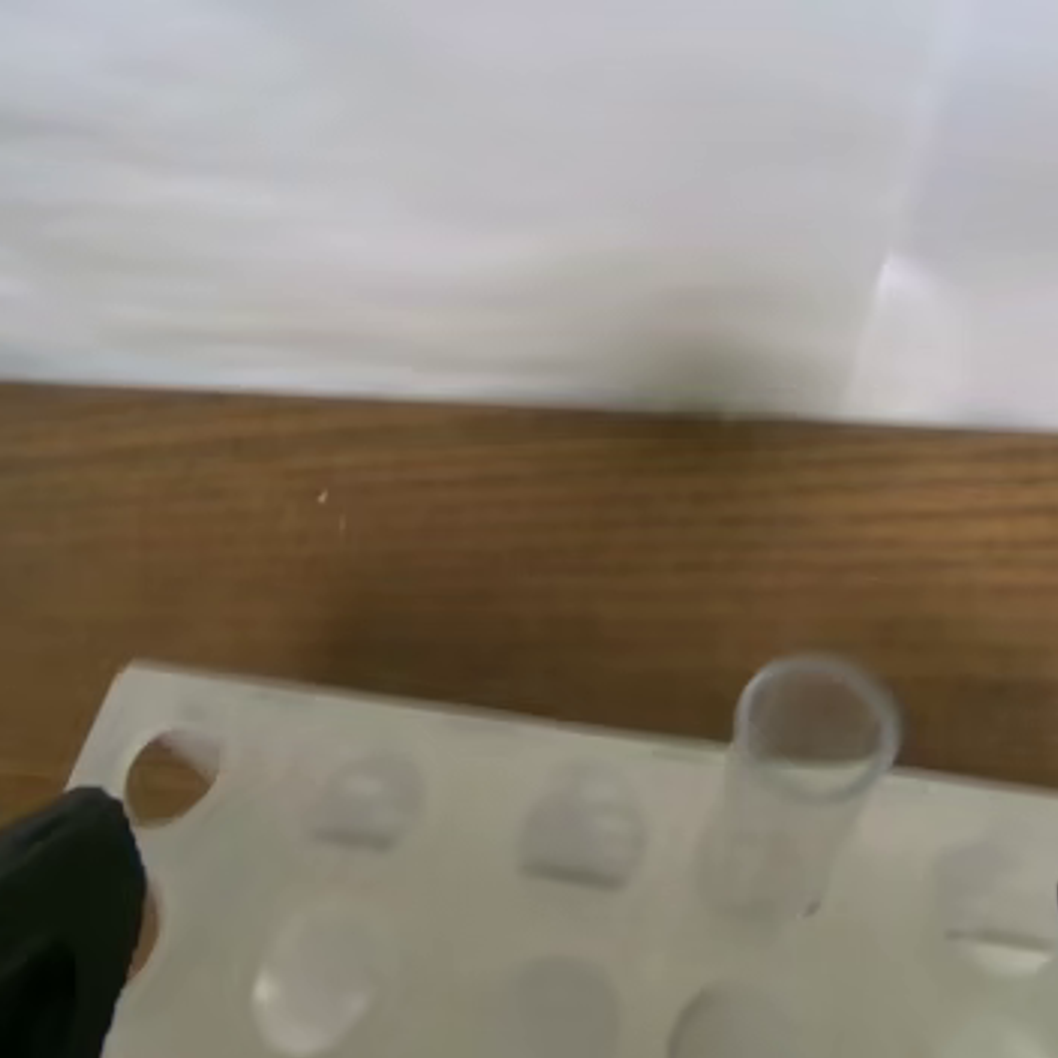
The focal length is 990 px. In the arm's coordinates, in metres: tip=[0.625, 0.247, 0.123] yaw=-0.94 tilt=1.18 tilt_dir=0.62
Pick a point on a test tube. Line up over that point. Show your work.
Test tube: at (779, 867)
Going straight down, the gripper lands at: (627, 935)
Gap right in the image ≈ 0.021 m
Gap up in the image ≈ 0.010 m
Image right, in the arm's axes = (cos(yaw), sin(yaw)) = (cos(-0.94), sin(-0.94)) = (0.590, -0.808)
Image up, in the arm's axes = (-sin(yaw), cos(yaw)) = (0.808, 0.590)
Move = gap right × image right + gap up × image up = 0.021 × (0.590, -0.808) + 0.010 × (0.808, 0.590) = (0.020, -0.011) m
Goal = tip + move = (0.625, 0.247) + (0.020, -0.011) = (0.645, 0.236) m
Length of the move = √(0.020² + (-0.011)²) = 0.023 m
Lined up before moving (within 0.02 m)? 0.023 ≥ 0.02, so no
